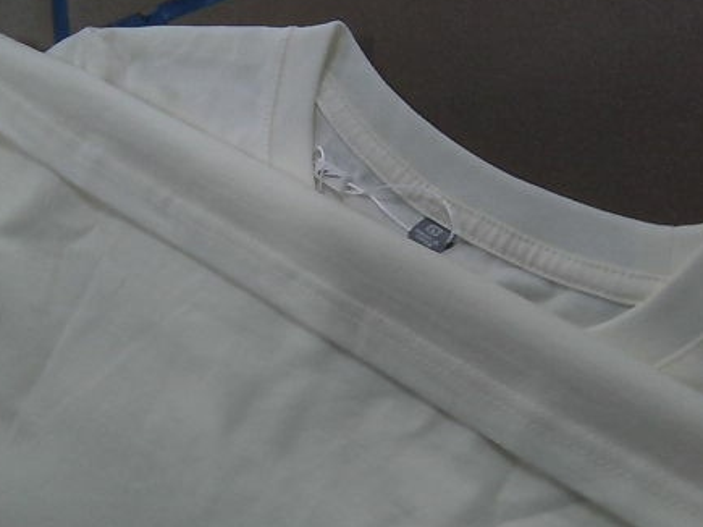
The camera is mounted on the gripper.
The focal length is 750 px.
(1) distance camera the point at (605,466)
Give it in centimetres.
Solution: 23.8 centimetres.
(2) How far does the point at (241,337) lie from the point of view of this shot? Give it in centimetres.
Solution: 30.3 centimetres.
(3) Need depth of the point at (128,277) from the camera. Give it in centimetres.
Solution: 33.3 centimetres.
